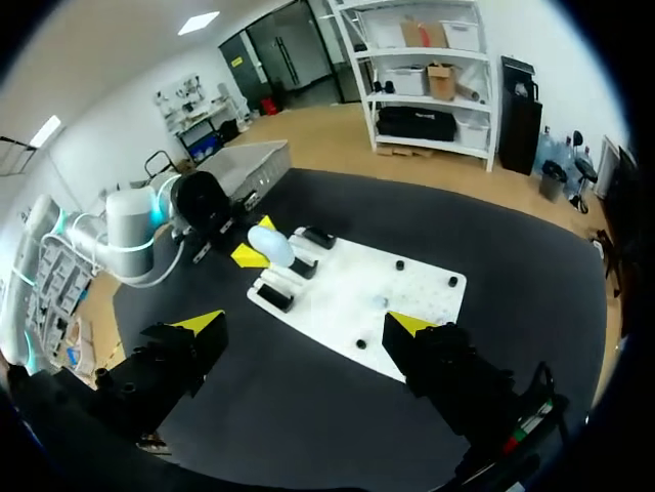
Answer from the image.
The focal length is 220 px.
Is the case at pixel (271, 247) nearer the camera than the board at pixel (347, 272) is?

Yes

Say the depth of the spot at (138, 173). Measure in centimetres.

~276.4 centimetres

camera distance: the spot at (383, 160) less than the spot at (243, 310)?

No

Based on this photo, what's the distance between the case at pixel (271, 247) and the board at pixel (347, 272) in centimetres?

~13.9 centimetres

